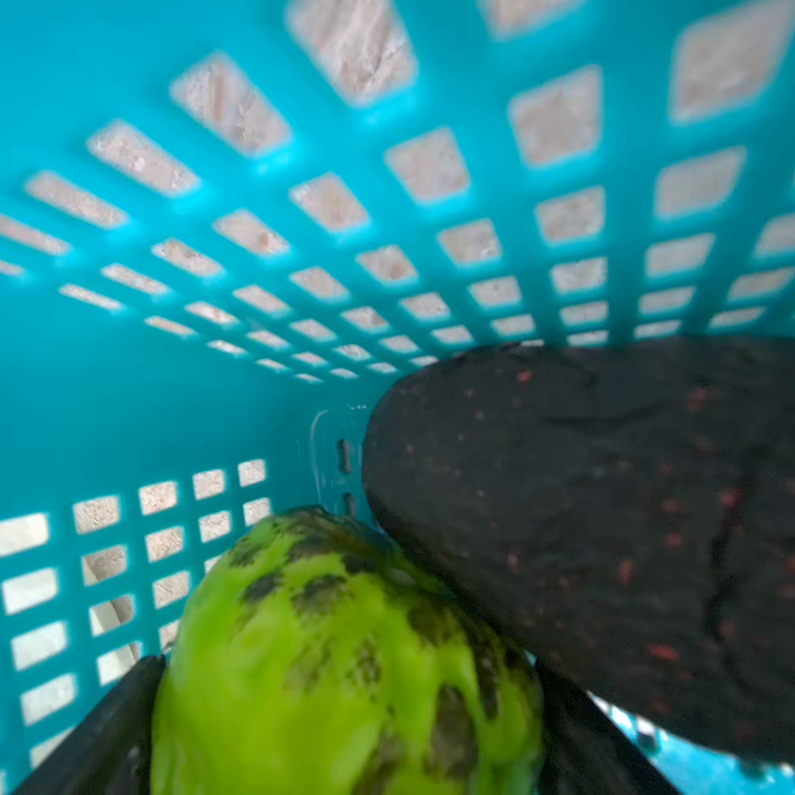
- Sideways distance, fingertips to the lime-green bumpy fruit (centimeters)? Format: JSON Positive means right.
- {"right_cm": -0.4}
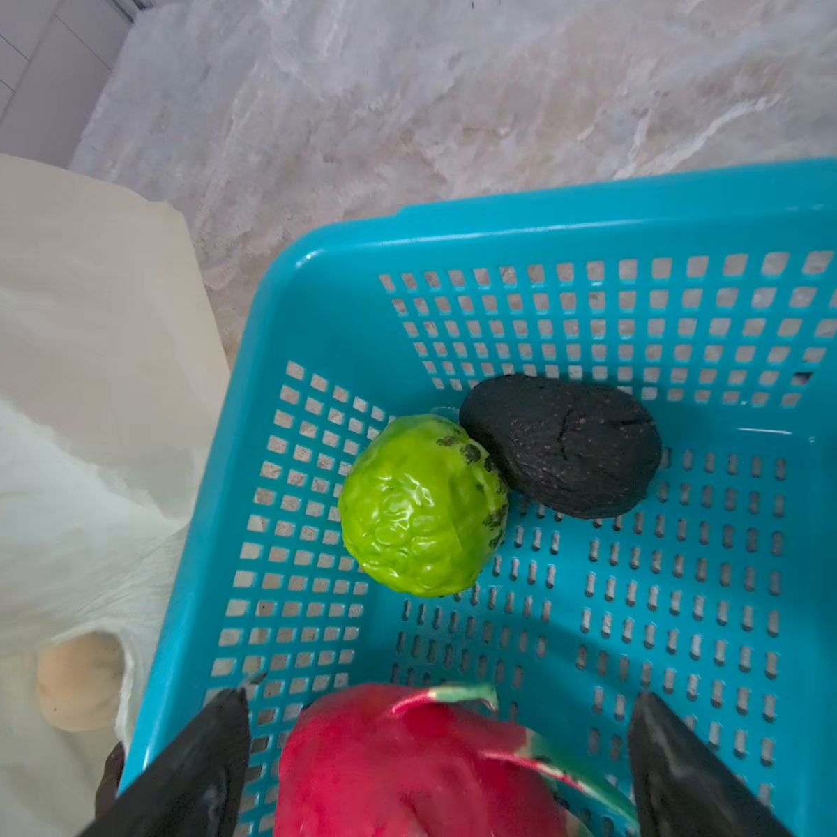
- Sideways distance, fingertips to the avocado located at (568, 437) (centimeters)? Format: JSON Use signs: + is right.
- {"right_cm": 4.8}
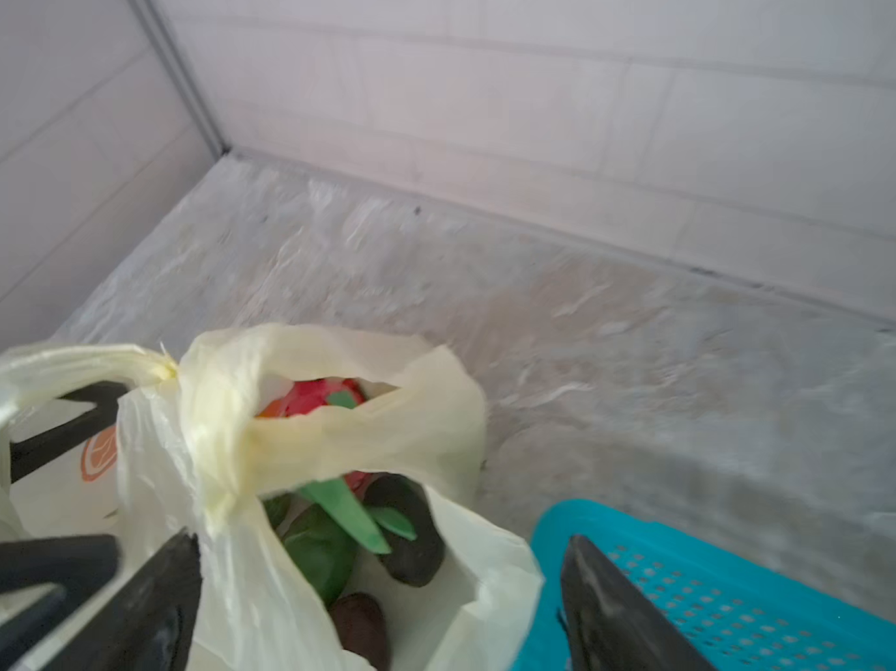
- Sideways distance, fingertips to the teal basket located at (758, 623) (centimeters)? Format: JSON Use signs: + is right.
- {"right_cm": 21.6}
